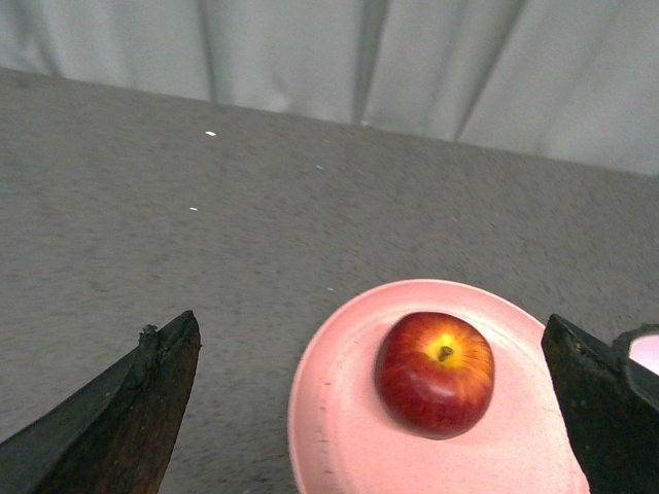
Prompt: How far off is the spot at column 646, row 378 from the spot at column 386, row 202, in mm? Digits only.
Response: 384

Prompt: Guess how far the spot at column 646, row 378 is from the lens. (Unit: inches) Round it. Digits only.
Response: 3

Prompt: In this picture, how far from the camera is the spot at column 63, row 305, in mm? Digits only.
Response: 335

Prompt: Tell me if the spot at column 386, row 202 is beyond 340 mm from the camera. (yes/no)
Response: yes

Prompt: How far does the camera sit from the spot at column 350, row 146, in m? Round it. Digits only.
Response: 0.51

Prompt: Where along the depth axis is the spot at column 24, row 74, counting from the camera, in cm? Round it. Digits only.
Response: 55

